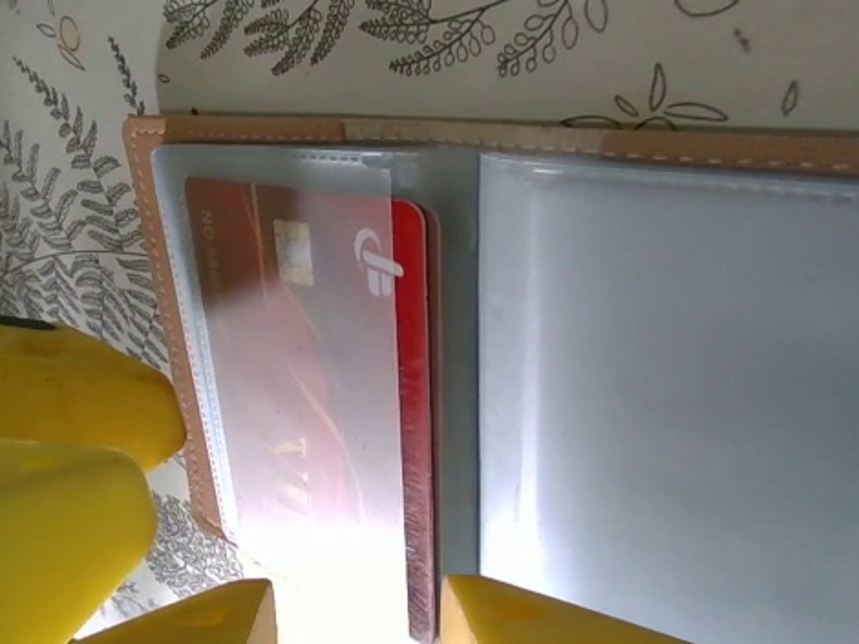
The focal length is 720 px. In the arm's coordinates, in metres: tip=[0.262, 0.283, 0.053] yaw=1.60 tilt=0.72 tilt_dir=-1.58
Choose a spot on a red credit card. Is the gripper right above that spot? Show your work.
Red credit card: at (311, 359)
Where the gripper would land: (491, 495)
Error right in the picture ≈ -0.037 m
Error up in the picture ≈ 0.015 m
Picture right, in the arm's axes = (cos(yaw), sin(yaw)) = (cos(1.60), sin(1.60)) = (-0.029, 1.000)
Picture up, in the arm's axes = (-sin(yaw), cos(yaw)) = (-1.000, -0.029)
Move = error right × picture right + error up × picture up = -0.037 × (-0.029, 1.000) + 0.015 × (-1.000, -0.029) = (-0.014, -0.037) m
Goal = tip + move = (0.262, 0.283) + (-0.014, -0.037) = (0.248, 0.246) m
Distance to move = √((-0.014)² + (-0.037)²) = 0.040 m
Lined up (within 0.02 m)? 0.040 ≥ 0.02, so no
